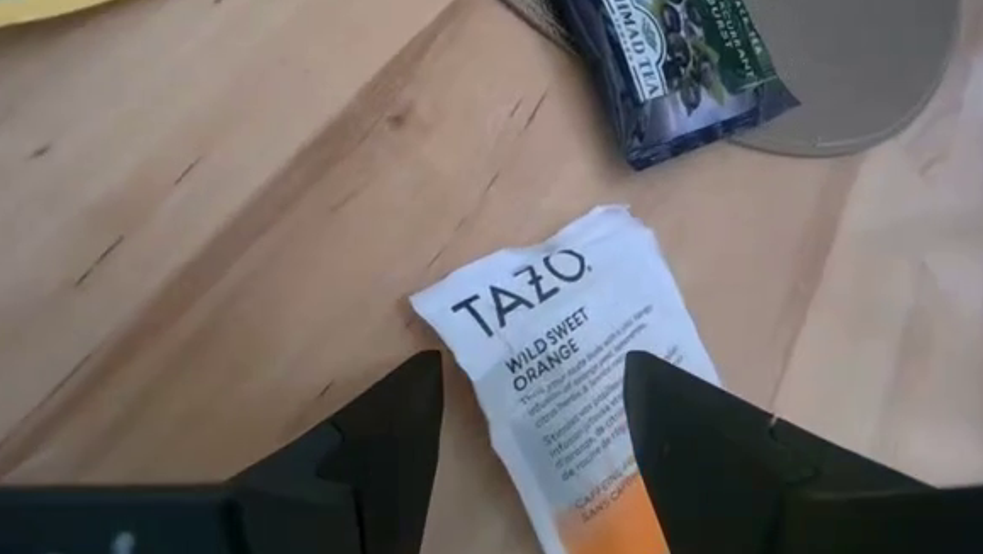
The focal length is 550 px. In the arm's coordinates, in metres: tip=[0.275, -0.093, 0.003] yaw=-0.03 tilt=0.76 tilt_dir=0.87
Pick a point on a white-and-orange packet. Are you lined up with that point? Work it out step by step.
White-and-orange packet: pixel (591, 405)
Where the gripper would land if it went straight down: (520, 381)
Offset right in the image ≈ 0.019 m
Offset up in the image ≈ -0.004 m
Image right, in the arm's axes = (cos(yaw), sin(yaw)) = (cos(-0.03), sin(-0.03)) = (1.000, -0.030)
Image up, in the arm's axes = (-sin(yaw), cos(yaw)) = (0.030, 1.000)
Move = offset right × image right + offset up × image up = 0.019 × (1.000, -0.030) + (-0.004) × (0.030, 1.000) = (0.019, -0.005) m
Goal = tip + move = (0.275, -0.093) + (0.019, -0.005) = (0.294, -0.098) m
Distance to move = √(0.019² + (-0.005)²) = 0.01965 m
Lined up (within 0.02 m)? 0.01965 < 0.02, so yes
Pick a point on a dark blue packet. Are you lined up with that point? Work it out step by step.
Dark blue packet: pixel (674, 58)
Where the gripper would land if it went straight down: (520, 381)
Offset right in the image ≈ 0.044 m
Offset up in the image ≈ 0.086 m
Image right, in the arm's axes = (cos(yaw), sin(yaw)) = (cos(-0.03), sin(-0.03)) = (1.000, -0.030)
Image up, in the arm's axes = (-sin(yaw), cos(yaw)) = (0.030, 1.000)
Move = offset right × image right + offset up × image up = 0.044 × (1.000, -0.030) + 0.086 × (0.030, 1.000) = (0.047, 0.085) m
Goal = tip + move = (0.275, -0.093) + (0.047, 0.085) = (0.322, -0.008) m
Distance to move = √(0.047² + 0.085²) = 0.097 m
Lined up (within 0.02 m)? 0.097 ≥ 0.02, so no
